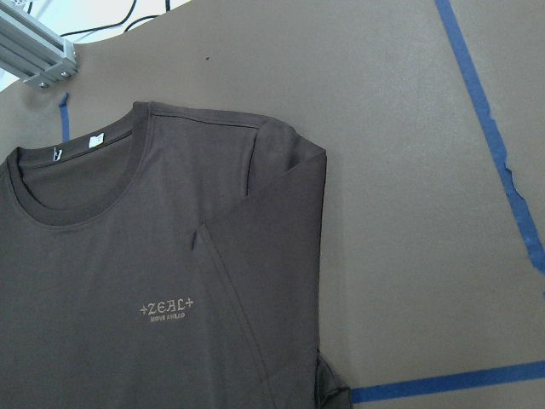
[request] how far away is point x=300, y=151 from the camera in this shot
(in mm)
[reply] 338
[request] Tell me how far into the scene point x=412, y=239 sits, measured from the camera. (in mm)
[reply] 293
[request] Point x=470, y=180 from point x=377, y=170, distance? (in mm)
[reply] 67
